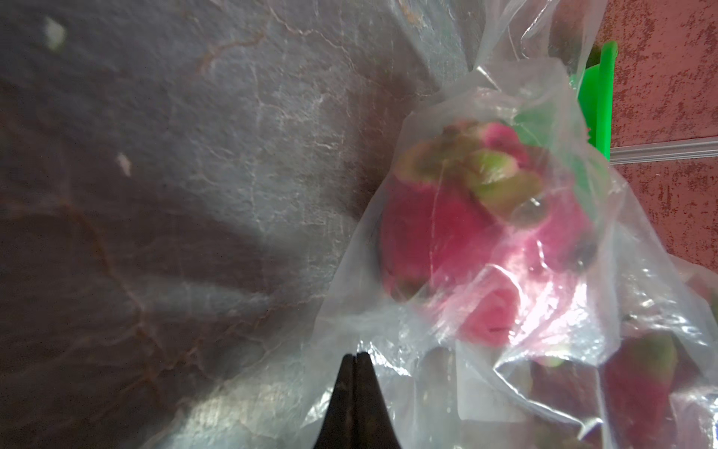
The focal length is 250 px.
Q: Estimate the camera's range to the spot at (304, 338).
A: Roughly 11.5cm from the viewpoint.
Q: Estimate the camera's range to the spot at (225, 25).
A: Roughly 8.6cm from the viewpoint.
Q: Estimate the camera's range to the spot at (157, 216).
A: Roughly 7.5cm from the viewpoint.
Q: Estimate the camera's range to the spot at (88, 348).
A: Roughly 6.6cm from the viewpoint.
